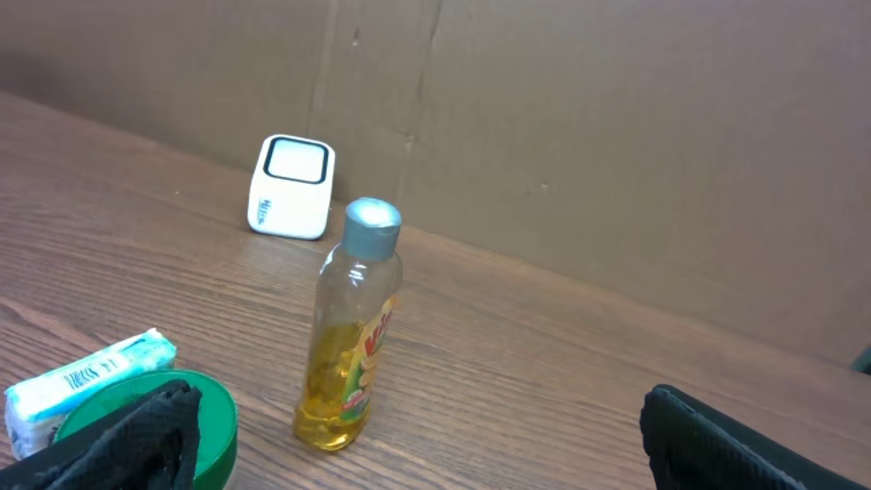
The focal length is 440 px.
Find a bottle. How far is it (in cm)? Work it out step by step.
Location: (361, 271)
Edges: (314, 316), (385, 332)
Apparent size = sqrt((385 - 314)**2 + (332 - 316)**2) = 73 px
Physical size ~ 4.1 cm
Depth = focal length * physical size / apparent size = 440 * 4.1 / 73 = 24.7 cm
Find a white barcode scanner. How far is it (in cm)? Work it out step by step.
Location: (291, 181)
Edges: (252, 181), (330, 192)
Apparent size = sqrt((330 - 252)**2 + (192 - 181)**2) = 79 px
Physical size ~ 8.7 cm
Depth = focal length * physical size / apparent size = 440 * 8.7 / 79 = 48.5 cm
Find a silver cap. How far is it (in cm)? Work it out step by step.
Location: (373, 218)
Edges: (367, 258), (376, 199)
Apparent size = sqrt((376 - 367)**2 + (258 - 199)**2) = 60 px
Physical size ~ 3.3 cm
Depth = focal length * physical size / apparent size = 440 * 3.3 / 60 = 24.2 cm
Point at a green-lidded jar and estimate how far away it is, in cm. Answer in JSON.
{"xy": [219, 415], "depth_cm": 19.4}
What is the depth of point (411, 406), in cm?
33.9
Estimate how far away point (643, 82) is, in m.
0.522
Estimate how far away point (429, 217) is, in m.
0.646
